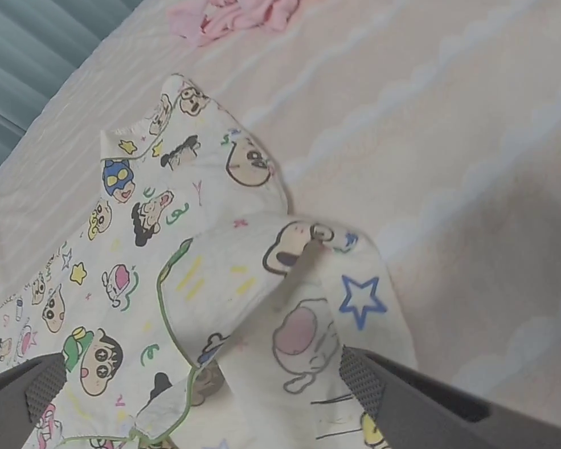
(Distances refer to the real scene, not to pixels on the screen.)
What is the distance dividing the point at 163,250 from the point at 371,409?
18.7 centimetres

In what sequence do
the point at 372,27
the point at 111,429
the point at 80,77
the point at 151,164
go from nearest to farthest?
the point at 111,429
the point at 372,27
the point at 151,164
the point at 80,77

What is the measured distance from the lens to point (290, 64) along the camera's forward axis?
251 millimetres

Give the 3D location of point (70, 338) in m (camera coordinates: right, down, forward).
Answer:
(-0.198, 0.117, 0.229)

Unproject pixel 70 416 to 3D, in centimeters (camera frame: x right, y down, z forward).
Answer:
(-17.2, 17.7, 18.9)

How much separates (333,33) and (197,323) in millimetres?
260

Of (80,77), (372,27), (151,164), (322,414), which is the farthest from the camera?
(80,77)

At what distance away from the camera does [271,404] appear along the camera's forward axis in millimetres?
144

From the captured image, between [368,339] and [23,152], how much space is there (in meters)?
1.090

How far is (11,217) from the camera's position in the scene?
49.4 cm

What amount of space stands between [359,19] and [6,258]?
2.233ft

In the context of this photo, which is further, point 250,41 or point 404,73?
point 250,41

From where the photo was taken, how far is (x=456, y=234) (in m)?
0.143

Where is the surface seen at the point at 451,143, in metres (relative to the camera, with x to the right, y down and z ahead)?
(0.099, -0.043, 0.161)

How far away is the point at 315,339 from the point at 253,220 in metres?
0.069

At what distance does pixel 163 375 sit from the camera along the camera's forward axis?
175 millimetres

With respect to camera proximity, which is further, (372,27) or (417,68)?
(372,27)

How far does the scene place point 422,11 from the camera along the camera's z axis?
0.673ft

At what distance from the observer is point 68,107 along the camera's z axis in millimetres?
619

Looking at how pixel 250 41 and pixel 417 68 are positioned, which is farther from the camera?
pixel 250 41

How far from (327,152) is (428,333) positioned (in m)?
0.120

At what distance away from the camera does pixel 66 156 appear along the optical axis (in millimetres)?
451

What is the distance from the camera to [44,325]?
26.1cm
